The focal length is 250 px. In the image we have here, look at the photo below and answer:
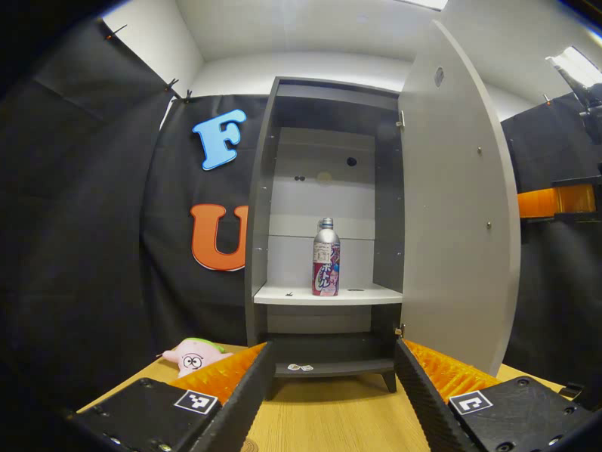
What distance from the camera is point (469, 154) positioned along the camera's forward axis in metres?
0.268

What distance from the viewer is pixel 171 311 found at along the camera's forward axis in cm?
85.6

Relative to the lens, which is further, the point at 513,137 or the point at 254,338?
the point at 513,137

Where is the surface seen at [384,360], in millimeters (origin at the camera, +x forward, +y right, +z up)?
(466, 187, -366)

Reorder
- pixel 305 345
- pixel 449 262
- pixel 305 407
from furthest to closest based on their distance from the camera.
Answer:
pixel 305 345 → pixel 305 407 → pixel 449 262

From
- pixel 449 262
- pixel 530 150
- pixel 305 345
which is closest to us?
pixel 449 262

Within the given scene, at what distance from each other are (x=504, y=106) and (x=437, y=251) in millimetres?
1947

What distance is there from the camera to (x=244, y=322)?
2.733 feet

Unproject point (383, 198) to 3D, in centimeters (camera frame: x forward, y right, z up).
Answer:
(69.3, 24.6, 9.7)

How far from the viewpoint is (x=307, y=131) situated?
2.668 ft

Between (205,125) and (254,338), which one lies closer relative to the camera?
(254,338)

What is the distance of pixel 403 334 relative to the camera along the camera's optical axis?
1.443ft

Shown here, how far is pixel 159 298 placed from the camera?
0.859 m

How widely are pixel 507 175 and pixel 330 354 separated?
1.882 feet

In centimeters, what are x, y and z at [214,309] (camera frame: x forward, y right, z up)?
(85.0, -34.7, -35.8)

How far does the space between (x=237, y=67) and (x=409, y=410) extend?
7.285ft

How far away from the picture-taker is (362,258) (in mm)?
756

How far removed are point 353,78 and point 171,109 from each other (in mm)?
1205

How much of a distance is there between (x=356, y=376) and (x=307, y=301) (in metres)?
0.378

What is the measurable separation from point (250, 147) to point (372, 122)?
1.885ft

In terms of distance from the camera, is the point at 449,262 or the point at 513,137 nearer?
the point at 449,262

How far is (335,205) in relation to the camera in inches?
30.41

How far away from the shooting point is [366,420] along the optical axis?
0.353 metres
